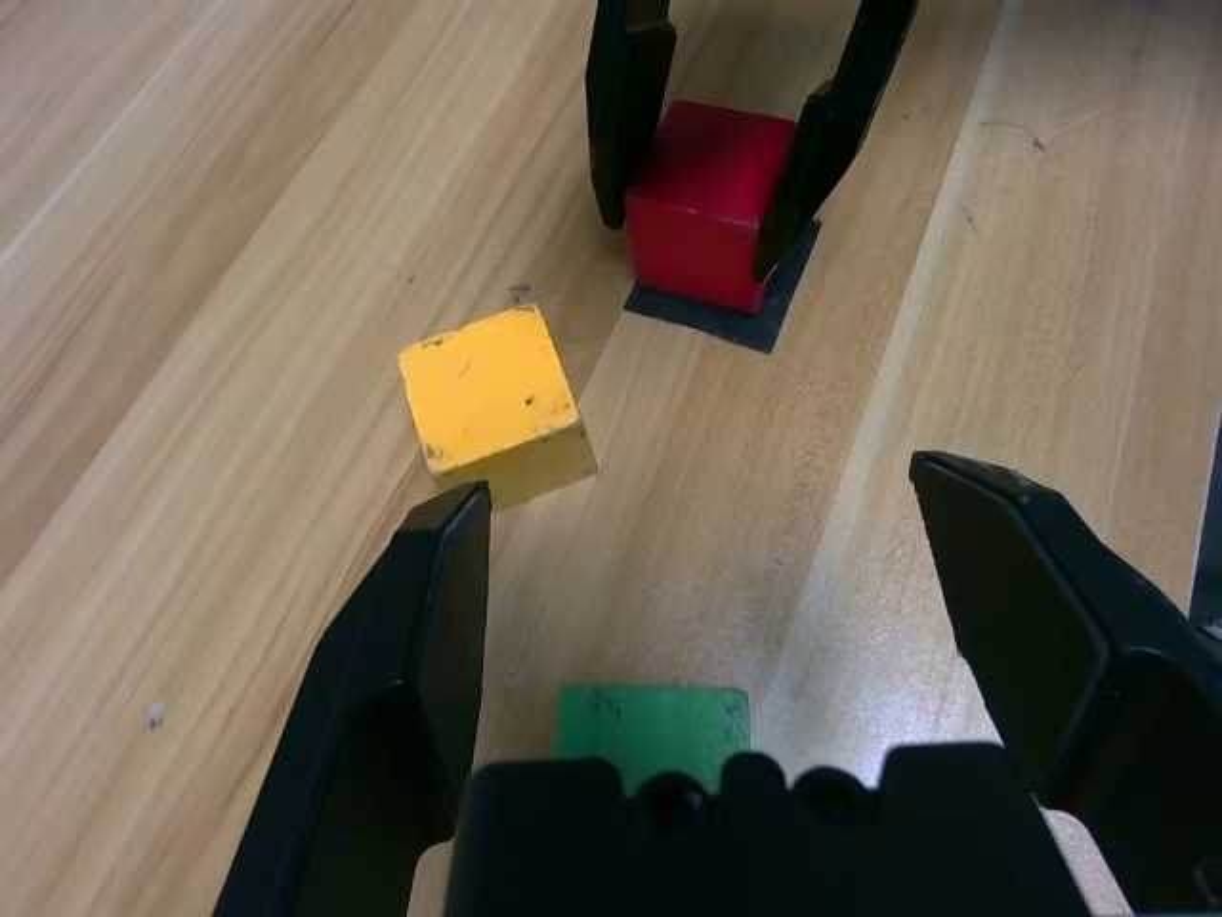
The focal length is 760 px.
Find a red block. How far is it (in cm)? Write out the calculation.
Pixel: (711, 172)
Endpoints: (685, 294), (722, 108)
Span in pixels = √((722 − 685)² + (294 − 108)²) = 190 px
Actual span ≈ 5.4 cm
Depth = focal length × actual span ÷ span in pixels = 760 × 5.4 ÷ 190 = 21.6 cm
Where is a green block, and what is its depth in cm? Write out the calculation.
Pixel: (652, 730)
Endpoints: (556, 736), (747, 743)
Span in pixels = √((747 − 556)² + (743 − 736)²) = 191 px
Actual span ≈ 3.9 cm
Depth = focal length × actual span ÷ span in pixels = 760 × 3.9 ÷ 191 = 15.5 cm
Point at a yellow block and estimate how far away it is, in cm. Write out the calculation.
Pixel: (493, 409)
Endpoints: (463, 328), (526, 499)
Span in pixels = √((526 − 463)² + (499 − 328)²) = 182 px
Actual span ≈ 5.0 cm
Depth = focal length × actual span ÷ span in pixels = 760 × 5.0 ÷ 182 = 20.9 cm
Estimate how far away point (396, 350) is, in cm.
24.5
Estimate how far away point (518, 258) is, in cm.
25.5
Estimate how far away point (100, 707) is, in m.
0.209
